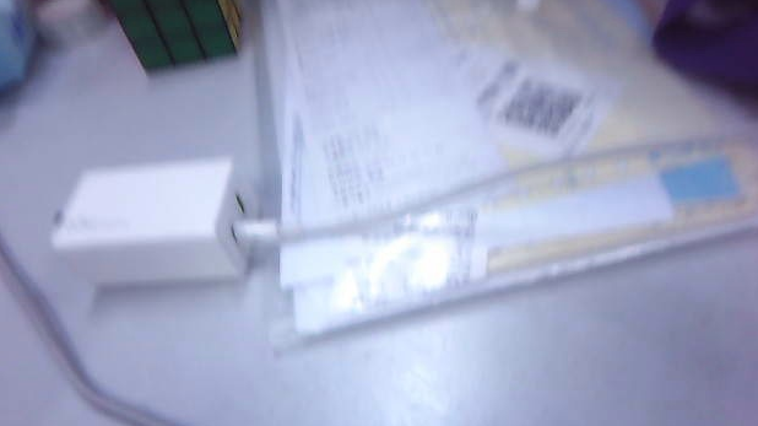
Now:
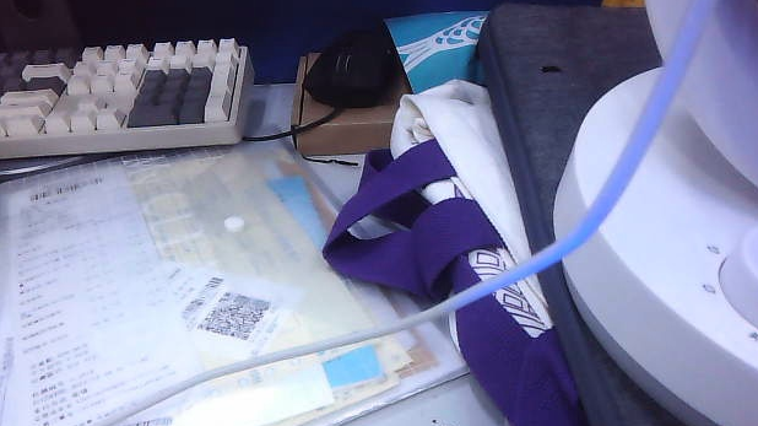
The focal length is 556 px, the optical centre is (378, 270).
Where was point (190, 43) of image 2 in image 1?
out of view
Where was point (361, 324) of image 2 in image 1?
[703, 130]
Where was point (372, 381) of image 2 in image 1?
[725, 200]
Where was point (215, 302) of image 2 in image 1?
[513, 91]
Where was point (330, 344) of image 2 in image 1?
[666, 149]
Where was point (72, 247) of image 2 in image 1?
[346, 23]
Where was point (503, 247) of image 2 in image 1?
out of view
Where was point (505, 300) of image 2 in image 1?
out of view
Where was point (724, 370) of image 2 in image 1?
out of view
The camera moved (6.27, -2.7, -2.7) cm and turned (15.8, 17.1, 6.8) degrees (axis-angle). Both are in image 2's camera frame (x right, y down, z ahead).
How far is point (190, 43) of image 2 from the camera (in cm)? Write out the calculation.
Same point in image 1: out of view, so can't triangulate
Depth by eye ≈ 49.9 cm
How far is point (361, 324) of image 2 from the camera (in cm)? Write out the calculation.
Same point in image 1: (703, 130)
Lens distortion: small
With the camera's turn undone = (703, 130) rotated by (-15.8, -17.1, -6.8) degrees = (494, 270)
Parallax in x = 494 - 361 = 133 px
Pixels from centre = 494 - 378 = 116 px
Depth = (focal length · move right - pixels from centre · move ahead) / parallax = (556 · 6.27 - 116 · (-2.7)) / 133 = (3486.12 - (-313.2)) / 133 = 3799.32 / 133 = 28.6 cm
